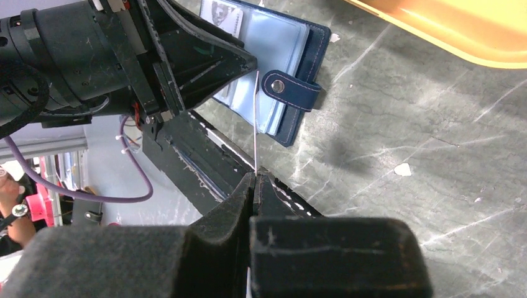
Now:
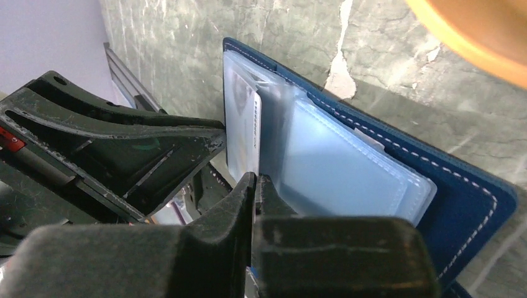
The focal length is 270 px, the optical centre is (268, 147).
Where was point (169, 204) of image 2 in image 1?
[124, 151]
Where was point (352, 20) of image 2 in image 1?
out of view
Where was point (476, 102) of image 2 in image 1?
[306, 13]
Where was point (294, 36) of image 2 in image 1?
out of view
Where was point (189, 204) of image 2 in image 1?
[148, 140]
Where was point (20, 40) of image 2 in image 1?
out of view
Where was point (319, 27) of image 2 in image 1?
out of view
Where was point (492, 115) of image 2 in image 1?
[310, 17]
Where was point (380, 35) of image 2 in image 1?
out of view
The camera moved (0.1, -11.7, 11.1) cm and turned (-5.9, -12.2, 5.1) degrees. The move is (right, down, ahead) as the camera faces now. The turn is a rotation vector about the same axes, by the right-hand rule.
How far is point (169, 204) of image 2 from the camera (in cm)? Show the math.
Same point in image 1: (124, 151)
Lens distortion: small
With the camera's turn undone = (124, 151) rotated by (5.9, 12.2, -5.1) degrees = (191, 133)
Disparity in y = 133 − 204 = -71 px
Pixels from centre = 133 − 147 = -14 px
Depth = (focal length × move down − pixels from centre × move ahead) / disparity = (270 × (-11.7) − (-14) × 11.1) / (-71) = (-3159 − (-155.4)) / (-71) = -3003.6 / (-71) = 42.3 cm
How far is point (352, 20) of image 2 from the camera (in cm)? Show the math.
Same point in image 1: out of view, so can't triangulate
Depth by eye ≈ 10.1 cm
